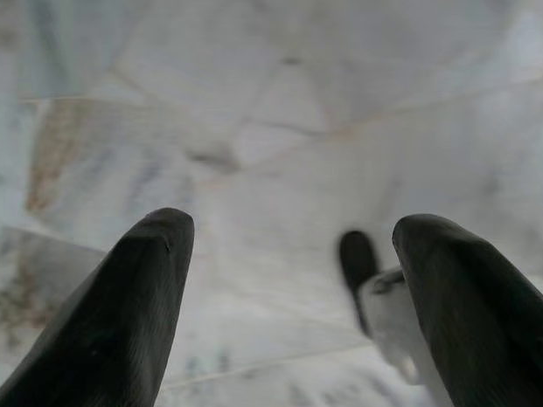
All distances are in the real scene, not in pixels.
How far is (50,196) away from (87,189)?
97 millimetres

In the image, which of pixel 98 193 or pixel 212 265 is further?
pixel 98 193

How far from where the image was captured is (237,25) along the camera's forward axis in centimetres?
78.0

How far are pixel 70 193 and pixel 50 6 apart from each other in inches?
17.52

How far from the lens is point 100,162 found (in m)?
0.79

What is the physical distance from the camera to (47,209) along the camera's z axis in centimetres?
80.6

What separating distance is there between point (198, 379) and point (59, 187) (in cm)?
51.6

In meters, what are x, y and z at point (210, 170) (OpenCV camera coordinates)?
(-0.119, -0.063, 0.696)

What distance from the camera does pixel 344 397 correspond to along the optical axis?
629 mm

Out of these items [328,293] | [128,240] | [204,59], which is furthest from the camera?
[204,59]

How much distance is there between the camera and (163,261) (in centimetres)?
7.1

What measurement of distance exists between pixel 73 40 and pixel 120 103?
19.7 centimetres

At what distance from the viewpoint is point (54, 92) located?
81.9cm

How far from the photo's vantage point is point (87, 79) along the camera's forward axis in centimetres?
81.1

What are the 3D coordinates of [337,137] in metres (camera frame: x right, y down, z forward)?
(0.120, -0.119, 0.647)

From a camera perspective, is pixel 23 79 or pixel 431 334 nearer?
pixel 431 334

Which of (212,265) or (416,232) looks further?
(212,265)

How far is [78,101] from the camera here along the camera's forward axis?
810 millimetres

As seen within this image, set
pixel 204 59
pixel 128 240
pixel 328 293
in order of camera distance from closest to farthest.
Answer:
pixel 128 240 < pixel 328 293 < pixel 204 59

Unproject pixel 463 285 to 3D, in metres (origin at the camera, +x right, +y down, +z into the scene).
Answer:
(0.036, 0.015, 0.067)

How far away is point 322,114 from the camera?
0.67 meters

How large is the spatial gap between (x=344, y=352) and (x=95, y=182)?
62.0 centimetres

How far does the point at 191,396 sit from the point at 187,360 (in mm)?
71
